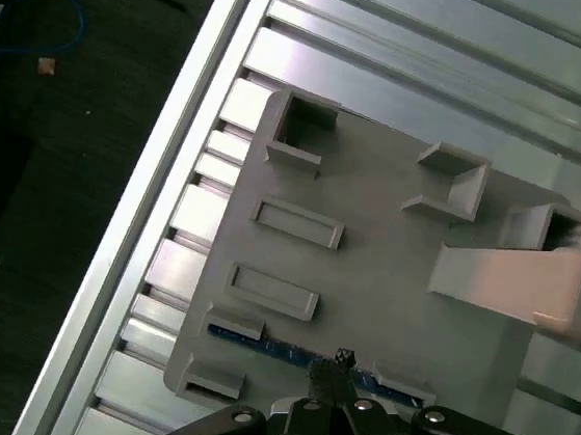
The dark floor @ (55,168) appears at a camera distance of 1067 millimeters.
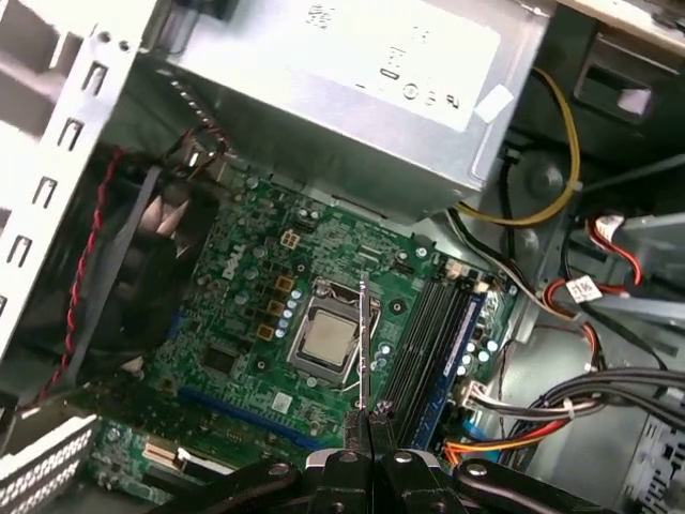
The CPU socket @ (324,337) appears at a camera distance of 300 millimeters.
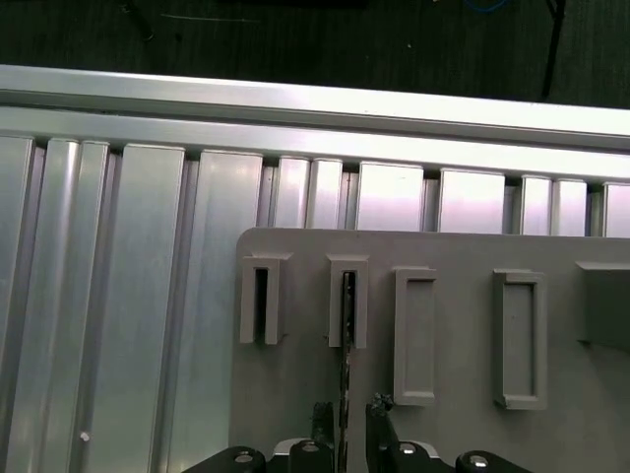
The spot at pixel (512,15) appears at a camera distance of 988 millimeters.
